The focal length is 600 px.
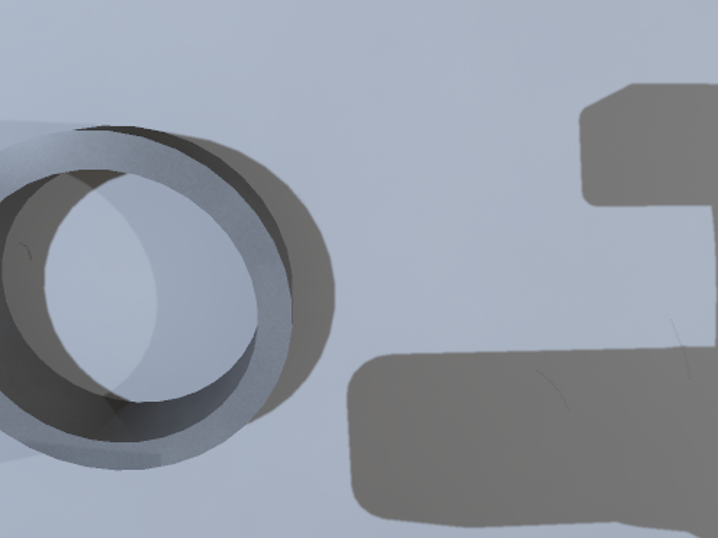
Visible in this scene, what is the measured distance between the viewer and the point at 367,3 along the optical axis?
0.164 meters

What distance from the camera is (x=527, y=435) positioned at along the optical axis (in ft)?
0.674

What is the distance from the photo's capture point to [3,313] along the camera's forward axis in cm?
17.3

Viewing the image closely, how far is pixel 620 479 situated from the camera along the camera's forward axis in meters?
0.214

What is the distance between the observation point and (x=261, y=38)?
0.537ft

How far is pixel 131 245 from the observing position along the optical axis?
0.175 meters

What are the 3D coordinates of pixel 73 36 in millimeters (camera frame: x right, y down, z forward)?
(-75, -60, 159)

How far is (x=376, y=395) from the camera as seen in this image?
196mm

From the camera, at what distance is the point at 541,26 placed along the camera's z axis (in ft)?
0.559

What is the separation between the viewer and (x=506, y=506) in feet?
0.698

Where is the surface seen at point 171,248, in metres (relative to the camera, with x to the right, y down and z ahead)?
(-0.055, -0.006, 0.176)
